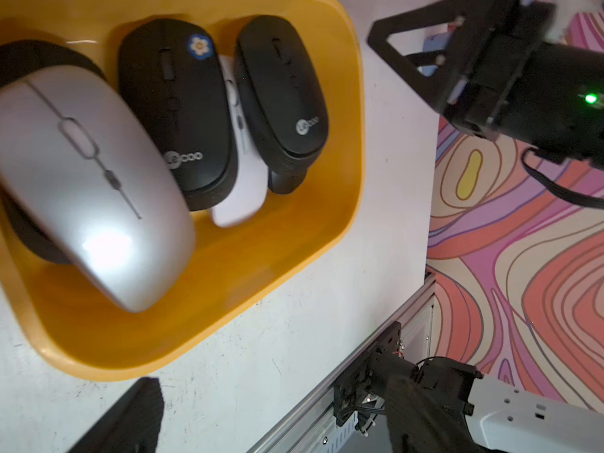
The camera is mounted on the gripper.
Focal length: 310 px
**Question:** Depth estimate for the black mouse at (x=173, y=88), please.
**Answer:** ~16.1 centimetres

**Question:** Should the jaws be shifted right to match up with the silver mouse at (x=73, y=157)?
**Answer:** Nope

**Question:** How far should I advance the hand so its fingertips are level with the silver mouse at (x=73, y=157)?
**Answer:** ~5.5 centimetres

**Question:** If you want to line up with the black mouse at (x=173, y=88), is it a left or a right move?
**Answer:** Left

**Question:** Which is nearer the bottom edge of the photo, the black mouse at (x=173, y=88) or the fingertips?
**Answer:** The fingertips

